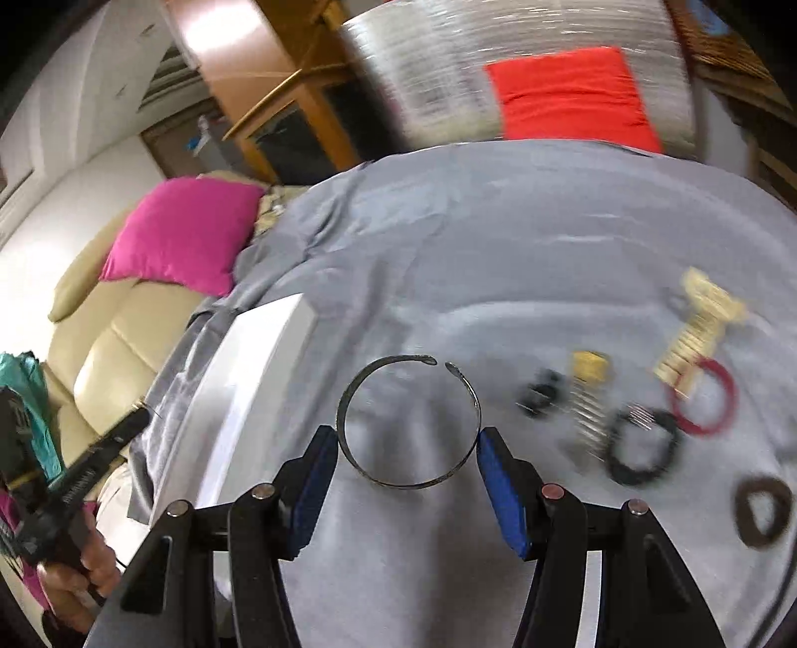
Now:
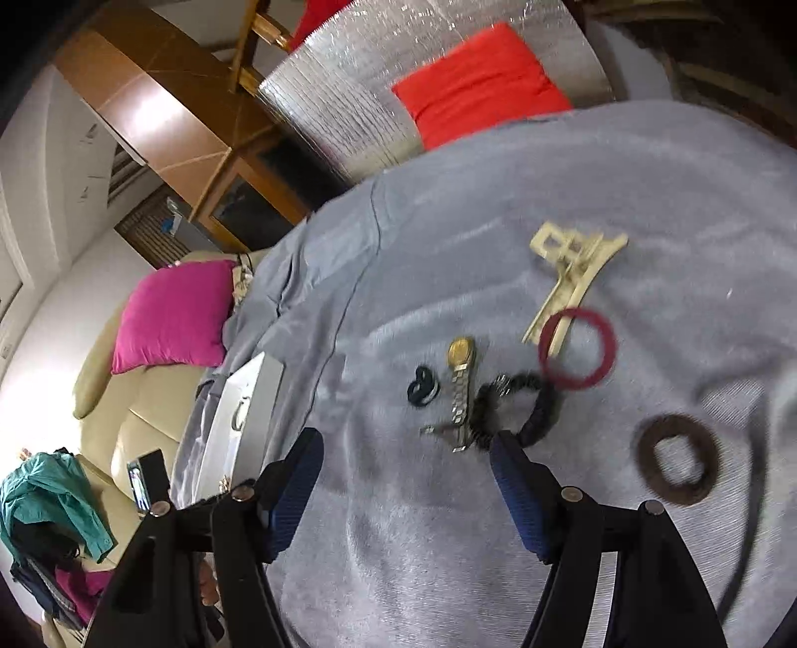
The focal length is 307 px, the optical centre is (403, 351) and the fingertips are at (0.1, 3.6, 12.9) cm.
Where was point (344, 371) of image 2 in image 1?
[410, 345]
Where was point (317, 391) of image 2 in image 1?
[368, 359]
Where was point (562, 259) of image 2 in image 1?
[709, 308]
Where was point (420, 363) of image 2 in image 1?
[538, 367]
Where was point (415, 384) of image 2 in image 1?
[532, 389]
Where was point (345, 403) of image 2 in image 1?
[411, 384]
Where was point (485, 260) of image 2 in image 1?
[599, 274]
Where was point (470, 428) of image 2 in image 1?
[598, 454]
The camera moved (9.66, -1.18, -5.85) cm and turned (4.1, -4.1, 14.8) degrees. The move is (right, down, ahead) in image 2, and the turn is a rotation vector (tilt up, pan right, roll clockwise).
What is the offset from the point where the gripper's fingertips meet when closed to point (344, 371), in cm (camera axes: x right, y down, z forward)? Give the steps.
In image 1: (410, 345)
Lens distortion: small
Without the rotation = (410, 345) rotated by (-4.1, 4.1, -14.8) degrees = (433, 362)
Parallax in x = 433 - 344 = 89 px
Pixels from centre = 433 - 403 = 30 px
Depth = (focal length * move right - pixels from centre * move ahead) / parallax = (307 * 9.66 - 30 * (-5.85)) / 89 = (2965.62 - (-175.5)) / 89 = 3141.12 / 89 = 35.3 cm
Right of the camera = (x - centre x) * depth / focal length = (344 - 403) * 35.3 / 307 = -6.8 cm
Down from the camera = (y - centre y) * depth / focal length = (371 - 351) * 35.3 / 307 = 2.3 cm
From the fingertips = (right, down, depth) - fingertips = (-6.8, 2.3, 35.3) - (0.1, 3.6, 12.9) = (-6.9, -1.3, 22.4) cm
If I closed now, would that point be between the fingertips? no
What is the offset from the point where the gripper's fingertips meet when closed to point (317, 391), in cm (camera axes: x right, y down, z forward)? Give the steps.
In image 1: (368, 359)
Lens distortion: small
Without the rotation = (368, 359) rotated by (-4.1, 4.1, -14.8) degrees = (396, 387)
Parallax in x = 396 - 317 = 79 px
Pixels from centre = 396 - 403 = -7 px
Depth = (focal length * move right - pixels from centre * move ahead) / parallax = (307 * 9.66 - (-7) * (-5.85)) / 79 = (2965.62 - 40.95) / 79 = 2924.67 / 79 = 37.0 cm
Right of the camera: about -10.8 cm
Down from the camera: about 4.9 cm
From the fingertips = (right, down, depth) - fingertips = (-10.8, 4.9, 37.0) - (0.1, 3.6, 12.9) = (-10.9, 1.3, 24.1) cm
If I closed now, would that point be between the fingertips? no
